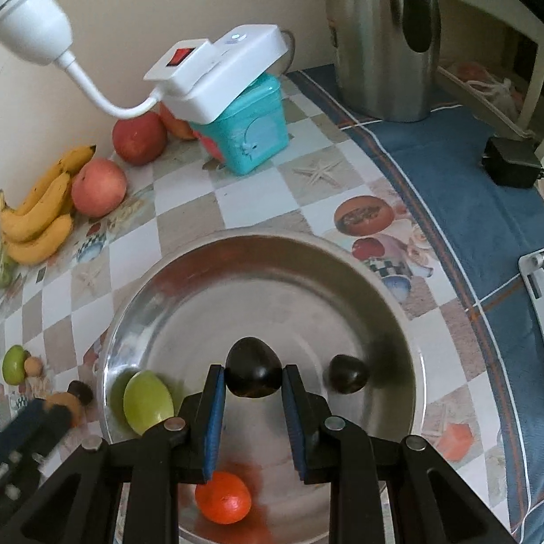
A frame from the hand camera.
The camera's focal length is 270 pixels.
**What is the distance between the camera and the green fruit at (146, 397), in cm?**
Roughly 17.5cm.

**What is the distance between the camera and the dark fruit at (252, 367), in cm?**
Roughly 11.2cm.

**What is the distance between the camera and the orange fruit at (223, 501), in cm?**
Roughly 13.5cm.

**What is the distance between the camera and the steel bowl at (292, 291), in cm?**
Roughly 19.7cm.

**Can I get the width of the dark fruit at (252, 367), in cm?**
Close to 2.5cm.

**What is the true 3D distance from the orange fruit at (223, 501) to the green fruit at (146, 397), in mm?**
~89mm

